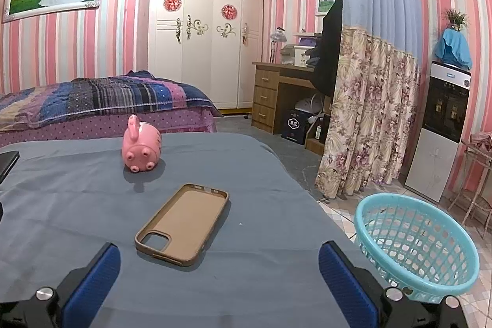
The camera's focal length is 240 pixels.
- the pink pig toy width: 7 cm
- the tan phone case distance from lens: 32 cm
